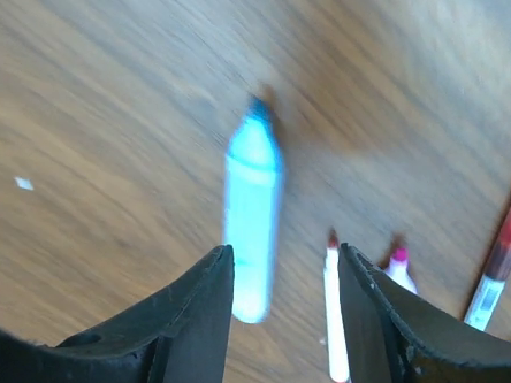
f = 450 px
On a mirror-reversed display of this view, which side of the light-blue pen at (254, 167) would the white pen at (332, 324) show up on, left or right?
Answer: Left.
Packing a shelf left to right in the order shown in the photo, does the light-blue pen at (254, 167) go in after or before the white pen at (332, 324)?
Answer: Before.
